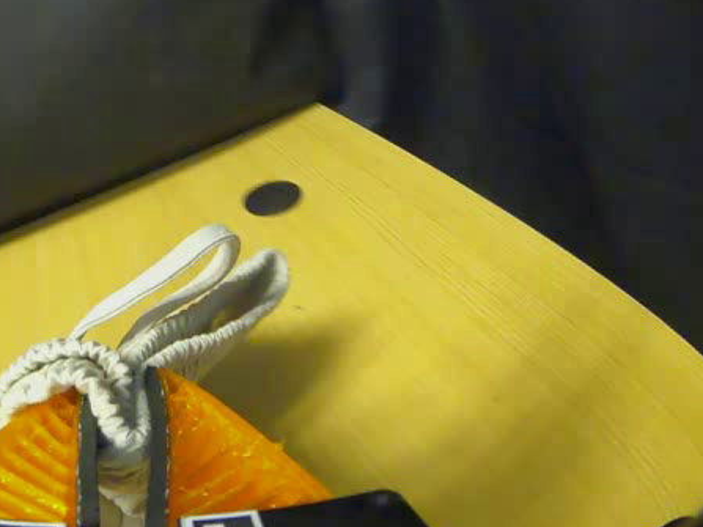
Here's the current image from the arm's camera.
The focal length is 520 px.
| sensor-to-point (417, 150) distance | 72.5 centimetres. |
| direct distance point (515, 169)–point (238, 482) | 73.7 centimetres. |
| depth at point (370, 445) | 26.7 centimetres. |
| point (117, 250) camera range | 41.2 centimetres. |
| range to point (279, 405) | 29.0 centimetres. |
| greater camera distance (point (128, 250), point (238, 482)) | Point (128, 250). |
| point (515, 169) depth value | 74.8 centimetres. |
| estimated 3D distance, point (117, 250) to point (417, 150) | 46.9 centimetres. |
